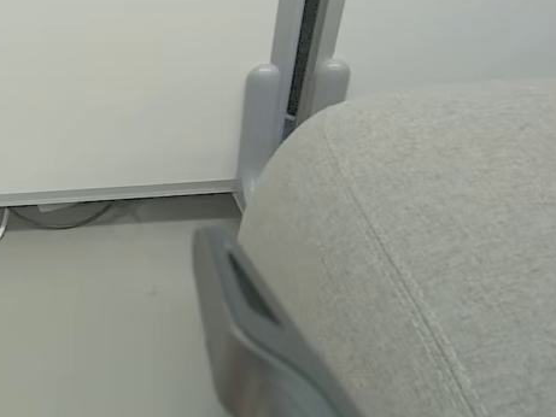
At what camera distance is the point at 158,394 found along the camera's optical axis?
62.1 centimetres

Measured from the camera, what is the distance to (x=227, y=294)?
88 mm

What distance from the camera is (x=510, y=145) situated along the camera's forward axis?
0.379m

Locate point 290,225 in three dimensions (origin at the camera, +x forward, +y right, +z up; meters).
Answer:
(0.395, 0.006, -0.011)

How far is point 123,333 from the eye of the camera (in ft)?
2.214

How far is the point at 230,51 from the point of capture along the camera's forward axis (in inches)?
27.58

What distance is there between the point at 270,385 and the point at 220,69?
66.3cm

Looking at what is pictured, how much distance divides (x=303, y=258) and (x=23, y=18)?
0.435 meters

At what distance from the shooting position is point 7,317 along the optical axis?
0.661 metres

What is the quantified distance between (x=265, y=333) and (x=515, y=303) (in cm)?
22.6

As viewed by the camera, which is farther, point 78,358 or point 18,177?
point 18,177

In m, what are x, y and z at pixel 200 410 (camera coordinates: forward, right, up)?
(0.615, -0.078, -0.210)

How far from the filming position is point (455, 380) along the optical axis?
0.265 meters

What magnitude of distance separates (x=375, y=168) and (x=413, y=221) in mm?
53

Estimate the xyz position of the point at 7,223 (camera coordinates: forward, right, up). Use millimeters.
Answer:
(789, -382, -22)

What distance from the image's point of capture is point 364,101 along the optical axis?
1.489ft

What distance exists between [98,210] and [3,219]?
143 millimetres

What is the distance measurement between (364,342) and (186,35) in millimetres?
470

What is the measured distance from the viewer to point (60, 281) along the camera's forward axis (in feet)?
2.368
